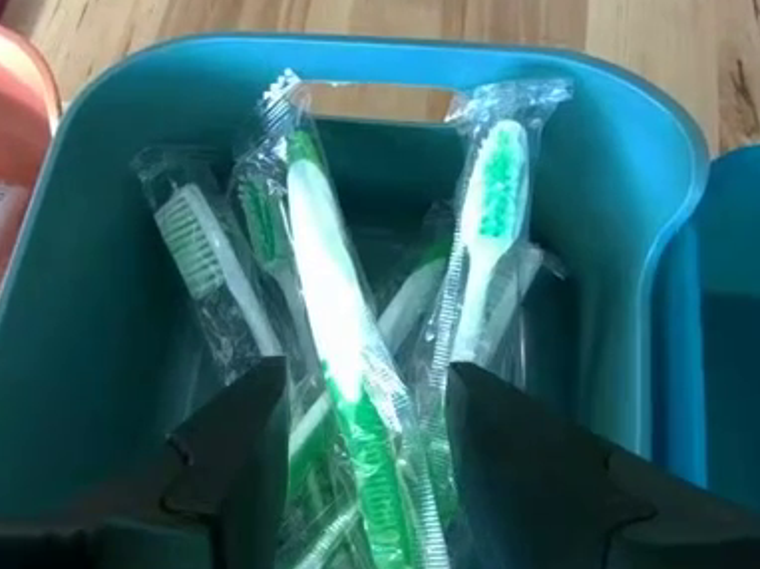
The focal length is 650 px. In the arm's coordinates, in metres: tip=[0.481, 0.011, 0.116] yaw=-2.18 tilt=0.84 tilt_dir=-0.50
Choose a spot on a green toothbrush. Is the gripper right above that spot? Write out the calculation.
Green toothbrush: pixel (337, 355)
Spot straight below the gripper: (377, 447)
Gap right in the image ~ -0.008 m
Gap up in the image ~ 0.021 m
Image right, in the arm's axes = (cos(yaw), sin(yaw)) = (cos(-2.18), sin(-2.18)) = (-0.572, -0.820)
Image up, in the arm's axes = (-sin(yaw), cos(yaw)) = (0.820, -0.572)
Move = gap right * image right + gap up * image up = -0.008 * (-0.572, -0.820) + 0.021 * (0.820, -0.572) = (0.022, -0.005) m
Target = tip + move = (0.481, 0.011) + (0.022, -0.005) = (0.503, 0.006) m
Distance to move = sqrt(0.022**2 + (-0.005)**2) = 0.023 m
Lined up (within 0.02 m)? 0.023 >= 0.02, so no
